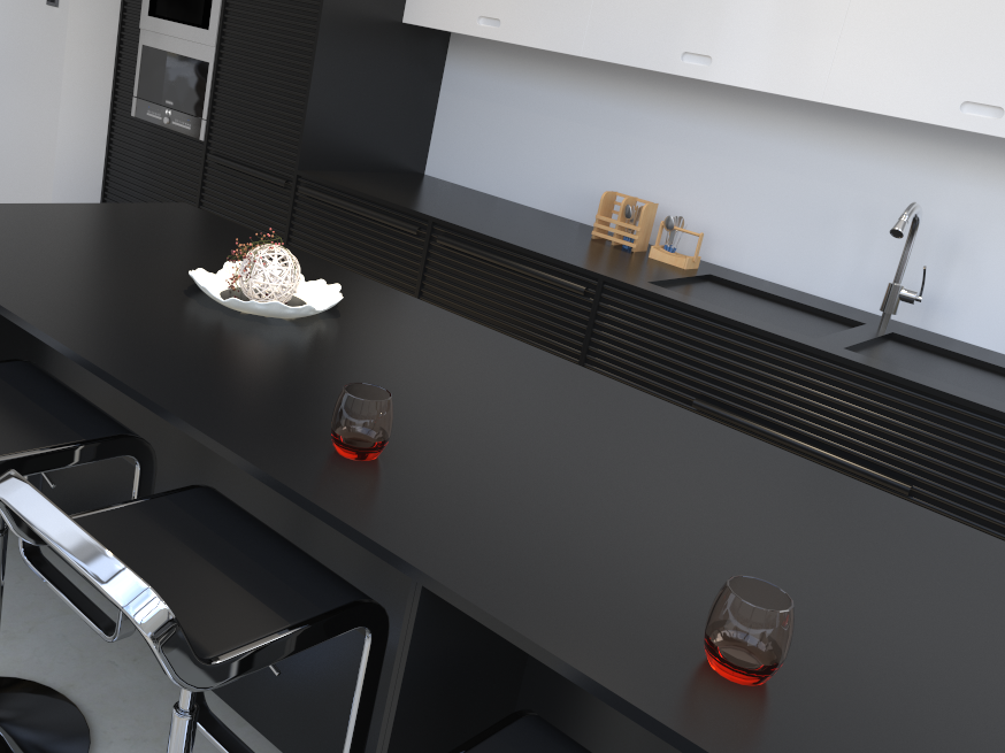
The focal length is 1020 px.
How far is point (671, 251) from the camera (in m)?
3.73
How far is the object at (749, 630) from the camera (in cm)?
120.9
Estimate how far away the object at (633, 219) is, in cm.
388.6
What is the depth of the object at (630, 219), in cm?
388.9
